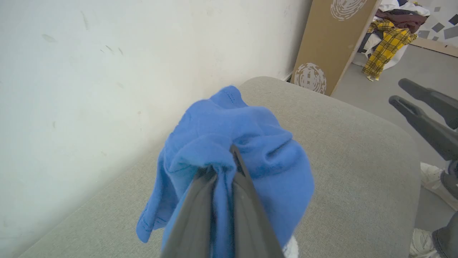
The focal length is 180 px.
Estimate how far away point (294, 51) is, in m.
1.020
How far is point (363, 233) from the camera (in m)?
0.280
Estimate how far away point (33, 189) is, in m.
0.356
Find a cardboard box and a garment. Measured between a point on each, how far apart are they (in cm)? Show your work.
Cardboard box: pixel (339, 20), depth ≈ 76.0 cm
Garment: pixel (398, 37), depth ≈ 140.3 cm
Offset in the image plane ≈ 98.2 cm
Depth offset = 140.3 − 76.0 = 64.3 cm
Total distance = √(offset in the image plane² + depth offset²) = √(98.2² + 64.3²) = 117.4 cm
